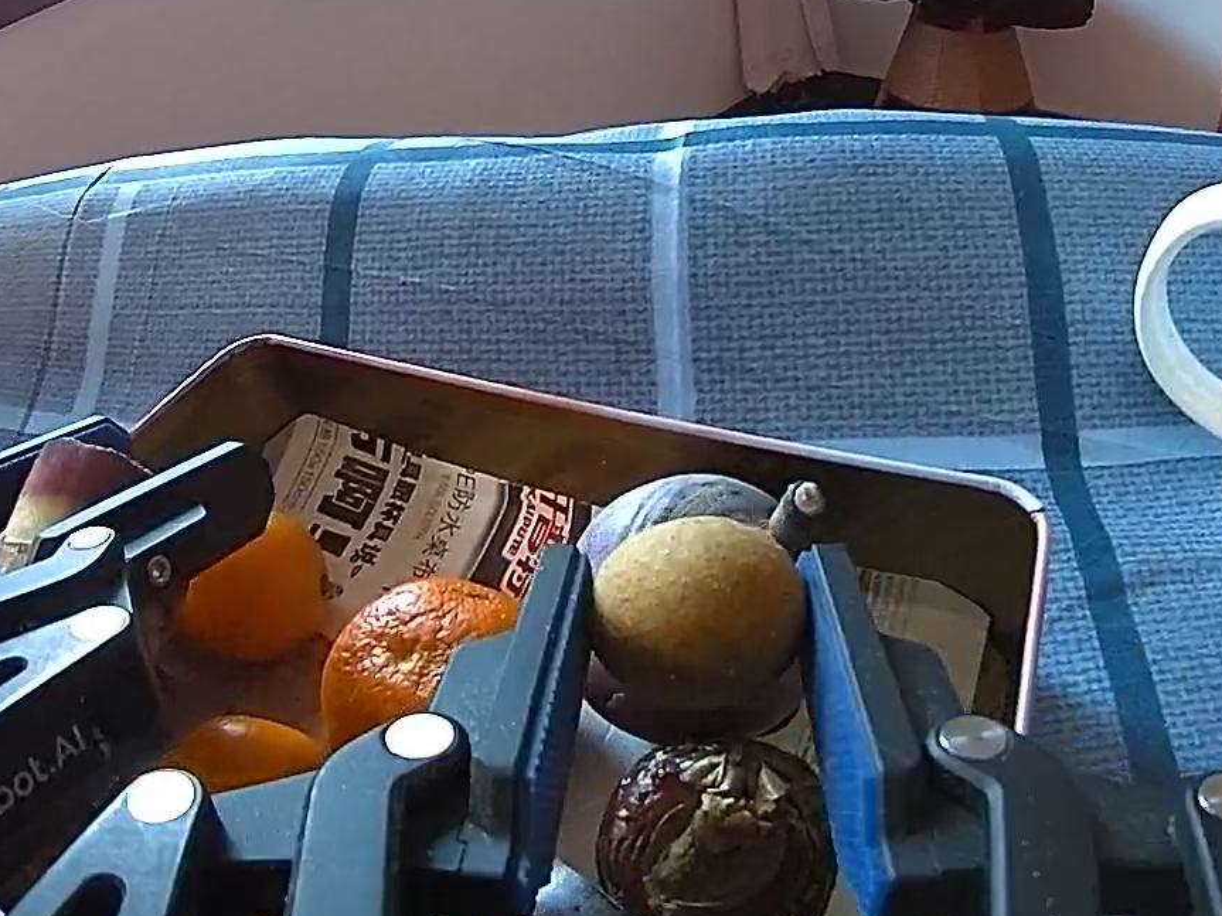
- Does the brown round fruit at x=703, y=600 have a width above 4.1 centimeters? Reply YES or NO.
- NO
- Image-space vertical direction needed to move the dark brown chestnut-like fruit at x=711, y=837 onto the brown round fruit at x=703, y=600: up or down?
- Up
